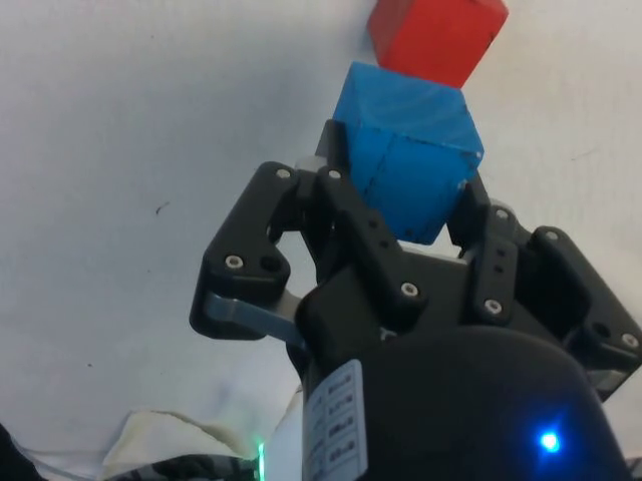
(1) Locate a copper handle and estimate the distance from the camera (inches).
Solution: not in the image
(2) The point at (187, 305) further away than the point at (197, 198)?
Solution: yes
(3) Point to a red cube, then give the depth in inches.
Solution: (437, 34), 12 inches
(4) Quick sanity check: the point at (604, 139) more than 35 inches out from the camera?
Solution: no
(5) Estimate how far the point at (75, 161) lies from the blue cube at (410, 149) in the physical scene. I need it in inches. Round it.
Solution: 11 inches
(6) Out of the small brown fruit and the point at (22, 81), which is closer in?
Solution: not visible
